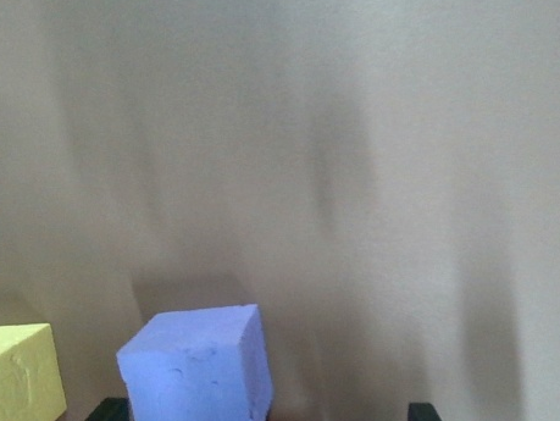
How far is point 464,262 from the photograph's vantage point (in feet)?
0.85

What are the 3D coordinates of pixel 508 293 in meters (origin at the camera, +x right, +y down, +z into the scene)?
(0.130, 0.047, 0.260)

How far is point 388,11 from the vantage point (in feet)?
0.82

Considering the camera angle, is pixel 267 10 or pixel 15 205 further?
pixel 15 205

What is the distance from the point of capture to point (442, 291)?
264mm

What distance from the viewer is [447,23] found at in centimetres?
24.7

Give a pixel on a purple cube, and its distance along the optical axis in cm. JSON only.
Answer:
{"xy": [198, 381], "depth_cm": 22.3}

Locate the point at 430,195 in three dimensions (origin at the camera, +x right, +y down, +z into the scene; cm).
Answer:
(8.3, -0.8, 25.8)

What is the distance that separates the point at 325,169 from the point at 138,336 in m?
0.13

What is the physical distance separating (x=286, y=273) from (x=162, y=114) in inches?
4.43

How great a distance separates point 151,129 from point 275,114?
69mm

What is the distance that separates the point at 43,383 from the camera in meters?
0.28

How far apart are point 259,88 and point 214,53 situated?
30mm

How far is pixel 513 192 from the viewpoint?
0.25 meters

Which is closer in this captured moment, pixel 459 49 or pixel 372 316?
pixel 459 49

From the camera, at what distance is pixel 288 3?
25.4 centimetres

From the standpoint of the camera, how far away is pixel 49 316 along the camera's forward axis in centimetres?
29.1
